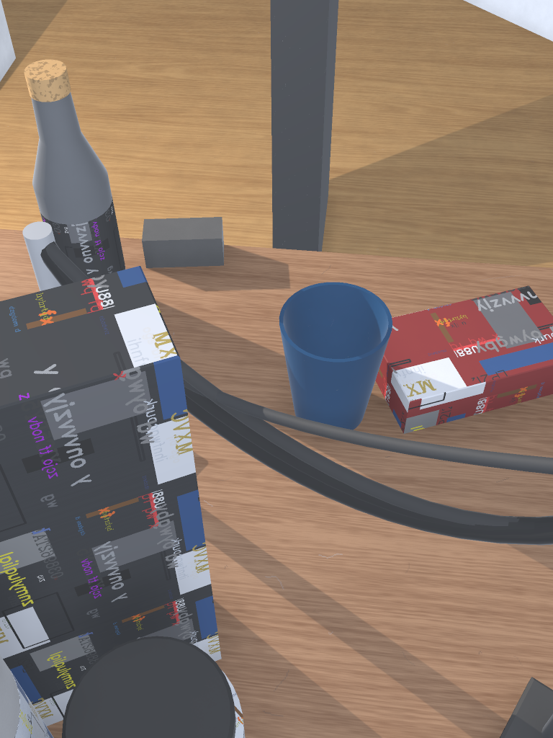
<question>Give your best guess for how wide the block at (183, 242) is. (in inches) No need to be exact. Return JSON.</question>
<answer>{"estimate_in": 2}</answer>
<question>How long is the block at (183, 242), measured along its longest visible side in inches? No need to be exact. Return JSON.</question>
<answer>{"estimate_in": 3}</answer>
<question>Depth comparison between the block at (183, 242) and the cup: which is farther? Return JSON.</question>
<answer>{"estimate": "block"}</answer>
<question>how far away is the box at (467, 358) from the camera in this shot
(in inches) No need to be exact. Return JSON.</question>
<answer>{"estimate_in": 26}</answer>
